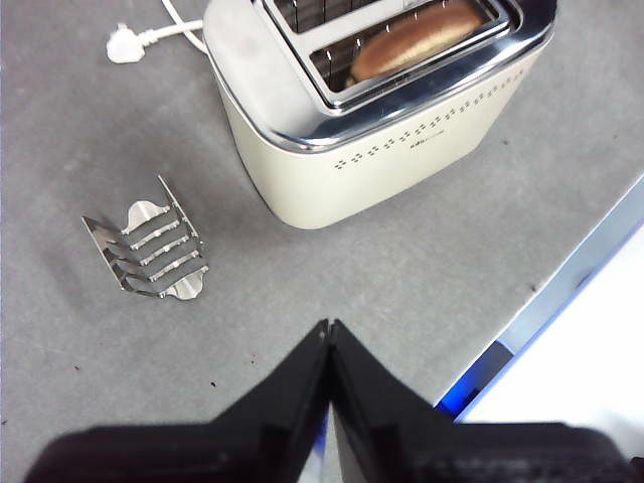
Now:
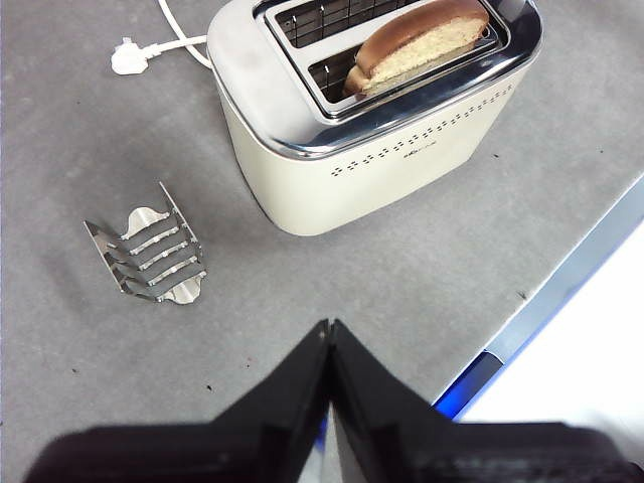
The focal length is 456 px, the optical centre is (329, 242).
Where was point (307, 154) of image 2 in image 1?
[309, 147]
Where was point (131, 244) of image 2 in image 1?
[131, 238]
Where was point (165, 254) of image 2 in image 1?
[167, 248]
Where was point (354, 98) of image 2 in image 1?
[359, 86]
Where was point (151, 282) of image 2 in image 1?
[152, 277]
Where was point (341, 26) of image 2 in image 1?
[344, 9]
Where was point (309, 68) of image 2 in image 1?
[310, 56]
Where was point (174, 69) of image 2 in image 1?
[172, 56]
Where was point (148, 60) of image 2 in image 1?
[145, 48]
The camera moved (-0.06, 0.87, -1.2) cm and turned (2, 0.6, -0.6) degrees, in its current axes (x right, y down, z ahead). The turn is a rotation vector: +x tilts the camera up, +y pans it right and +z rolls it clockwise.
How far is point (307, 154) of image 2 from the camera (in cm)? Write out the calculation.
Same point in image 1: (309, 147)
Lens distortion: small
Without the rotation = (309, 147) rotated by (-2, -0.6, 0.6) degrees = (305, 163)
Parallax in y = 163 - 154 = 9 px, too small to triangulate
Depth ~ 31.0 cm
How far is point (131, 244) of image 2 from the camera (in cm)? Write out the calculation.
Same point in image 1: (131, 238)
Lens distortion: small
Without the rotation = (131, 238) rotated by (-2, -0.6, 0.6) degrees = (125, 252)
Parallax in y = 252 - 244 = 8 px, too small to triangulate
Depth ~ 46.9 cm
